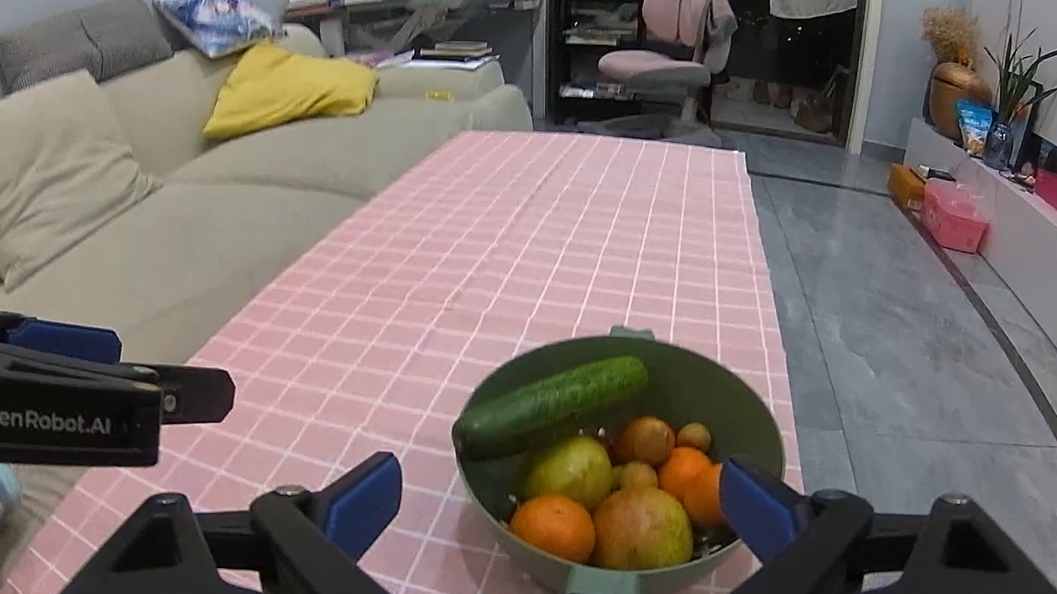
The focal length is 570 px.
Given a 7.9 cm finger opening, is the long cucumber too wide? (Y/N) Answer: N.
The direction from the long cucumber to the big yellow-red fruit seen at (641, 529) in the image: down or up? Answer: Down.
